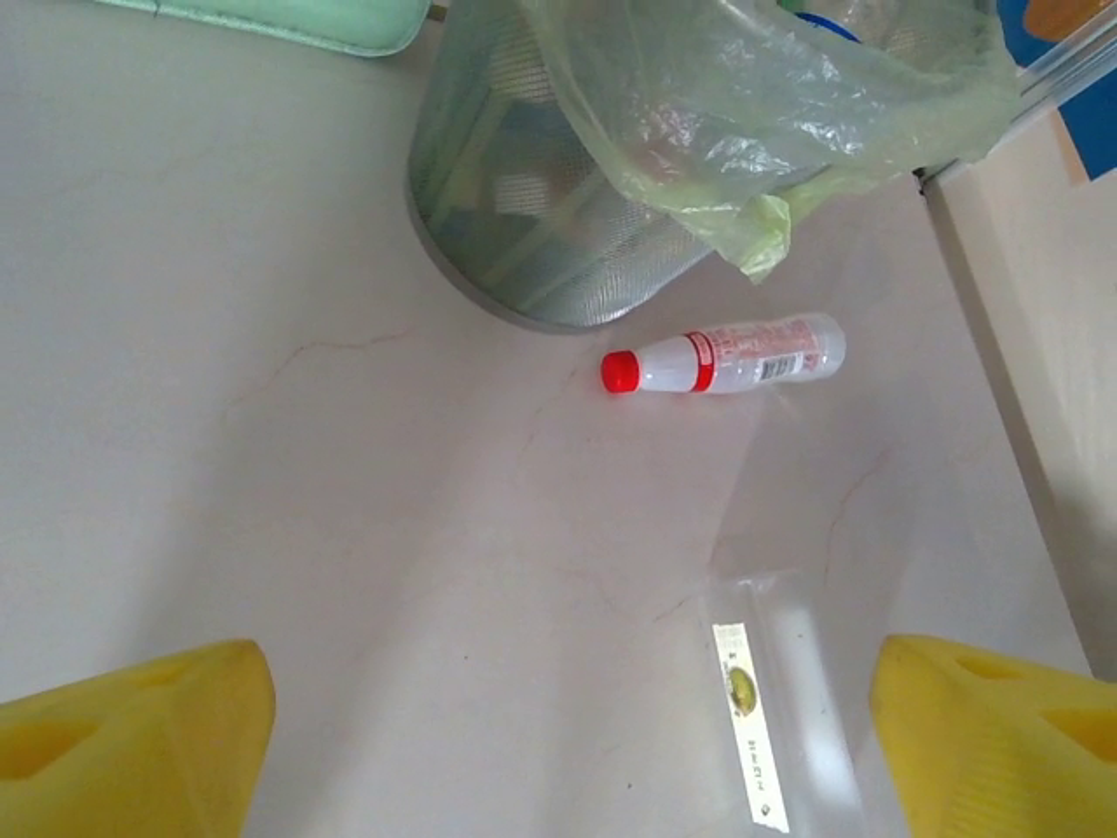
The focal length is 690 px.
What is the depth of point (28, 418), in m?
0.345
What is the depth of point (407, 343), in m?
0.452
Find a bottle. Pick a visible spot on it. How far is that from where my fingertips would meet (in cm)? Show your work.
Where the fingertips would meet: pixel (571, 673), depth: about 9.4 cm
Bottle: pixel (742, 357), depth: about 51.3 cm
Ahead = object depth - fingertip depth = 51.3 - 9.4 = 41.9 cm
Right of the fingertips: about 13.5 cm
Down from the fingertips: about -8.0 cm
Total distance = sqrt(ahead^2 + right^2 + down^2) = sqrt(41.9^2 + 13.5^2 + (-8.0)^2) = 44.7 cm
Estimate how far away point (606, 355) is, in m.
0.505
